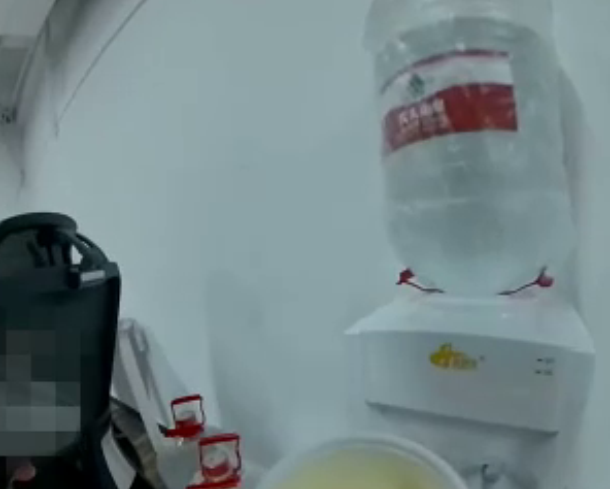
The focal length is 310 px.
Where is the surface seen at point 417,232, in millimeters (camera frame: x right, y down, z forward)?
(137, -19, 376)

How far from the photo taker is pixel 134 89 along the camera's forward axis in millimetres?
1204

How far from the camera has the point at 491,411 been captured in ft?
0.83

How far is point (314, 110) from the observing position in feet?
2.31

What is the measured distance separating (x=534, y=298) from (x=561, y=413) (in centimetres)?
14.8

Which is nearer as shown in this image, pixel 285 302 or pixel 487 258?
pixel 487 258

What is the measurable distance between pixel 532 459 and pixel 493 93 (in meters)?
0.40

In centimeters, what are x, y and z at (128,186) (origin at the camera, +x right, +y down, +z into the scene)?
(-71.2, -25.8, 127.2)

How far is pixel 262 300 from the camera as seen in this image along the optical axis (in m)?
0.85

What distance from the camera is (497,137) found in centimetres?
29.1

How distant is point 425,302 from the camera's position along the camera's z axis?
0.38 m

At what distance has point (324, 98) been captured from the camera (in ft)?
2.26

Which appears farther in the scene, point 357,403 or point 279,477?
point 357,403

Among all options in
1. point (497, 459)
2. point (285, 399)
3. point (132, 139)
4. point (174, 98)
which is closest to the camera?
point (497, 459)

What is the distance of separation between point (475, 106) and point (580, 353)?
0.883 feet

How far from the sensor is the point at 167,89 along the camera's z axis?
105.7cm

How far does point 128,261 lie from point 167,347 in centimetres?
41.7

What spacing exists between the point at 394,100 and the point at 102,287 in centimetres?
70.1

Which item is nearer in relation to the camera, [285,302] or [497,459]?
[497,459]

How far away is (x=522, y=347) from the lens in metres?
0.24

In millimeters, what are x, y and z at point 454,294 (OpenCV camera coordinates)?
(189, 57, 366)

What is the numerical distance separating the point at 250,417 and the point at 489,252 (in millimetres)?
952

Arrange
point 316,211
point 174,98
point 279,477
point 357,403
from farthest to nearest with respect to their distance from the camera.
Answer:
point 174,98
point 316,211
point 357,403
point 279,477
